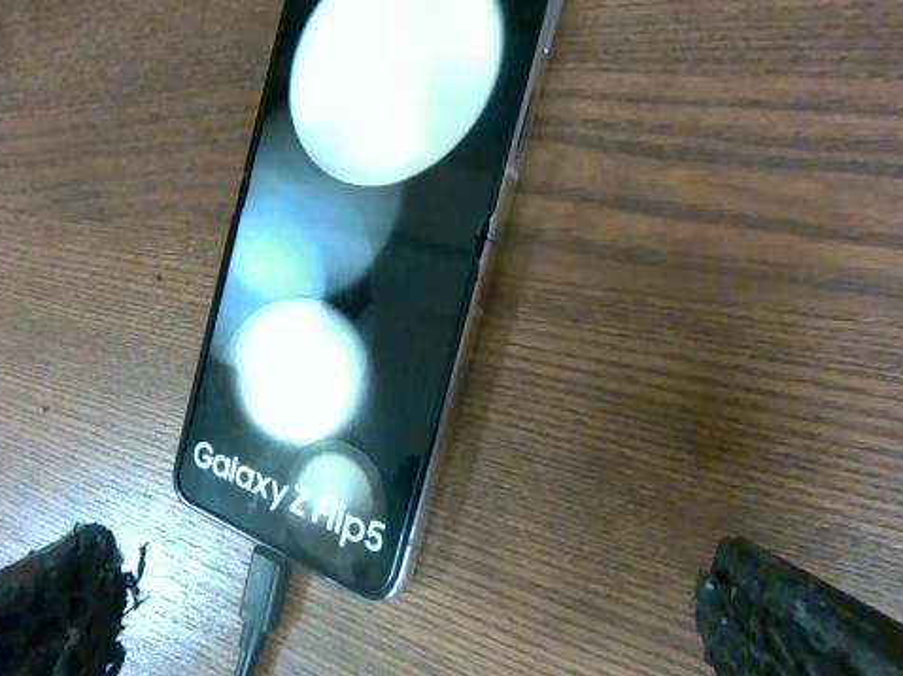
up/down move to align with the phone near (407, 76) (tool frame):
up by 7 centimetres
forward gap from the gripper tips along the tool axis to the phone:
8 centimetres
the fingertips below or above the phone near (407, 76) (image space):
below
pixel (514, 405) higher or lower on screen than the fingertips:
higher
